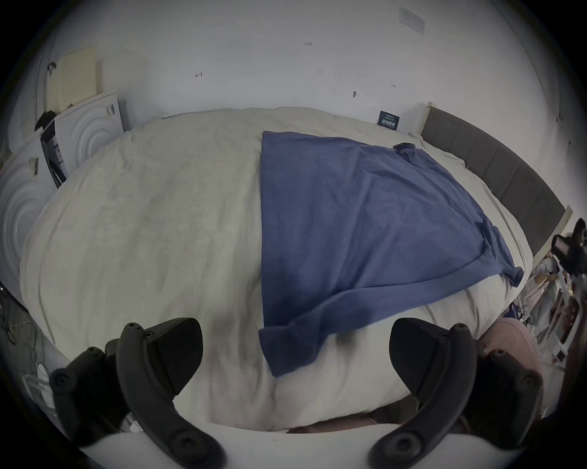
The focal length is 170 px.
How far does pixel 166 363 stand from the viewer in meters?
0.043

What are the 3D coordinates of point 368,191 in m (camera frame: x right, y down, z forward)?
(0.127, -0.074, 0.273)

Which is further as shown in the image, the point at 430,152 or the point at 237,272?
the point at 430,152

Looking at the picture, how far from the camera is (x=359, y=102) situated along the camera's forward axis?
0.872m

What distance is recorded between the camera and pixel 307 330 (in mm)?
123

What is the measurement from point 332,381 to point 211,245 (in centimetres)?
17.1

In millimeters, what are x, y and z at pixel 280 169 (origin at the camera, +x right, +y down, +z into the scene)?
(-23, -108, 276)

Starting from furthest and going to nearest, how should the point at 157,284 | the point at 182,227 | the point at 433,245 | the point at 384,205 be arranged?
the point at 384,205
the point at 433,245
the point at 182,227
the point at 157,284

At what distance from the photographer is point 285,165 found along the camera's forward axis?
0.940ft

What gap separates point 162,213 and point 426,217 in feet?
1.361

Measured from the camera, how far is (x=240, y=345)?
115mm

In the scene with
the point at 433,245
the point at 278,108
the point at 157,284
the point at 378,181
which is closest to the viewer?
the point at 157,284

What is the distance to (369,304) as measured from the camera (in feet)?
0.461

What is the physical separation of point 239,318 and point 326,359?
3.08 inches

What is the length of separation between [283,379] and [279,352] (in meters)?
0.024

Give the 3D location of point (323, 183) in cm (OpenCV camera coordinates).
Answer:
(4.6, -8.1, 26.5)

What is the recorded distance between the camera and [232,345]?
0.373 ft

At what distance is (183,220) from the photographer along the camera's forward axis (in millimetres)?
186

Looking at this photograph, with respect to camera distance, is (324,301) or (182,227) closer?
(324,301)

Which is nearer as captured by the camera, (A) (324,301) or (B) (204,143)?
(A) (324,301)

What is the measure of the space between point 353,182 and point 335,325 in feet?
0.782

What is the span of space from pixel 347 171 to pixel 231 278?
27.4 cm

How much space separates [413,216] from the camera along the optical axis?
0.800 feet
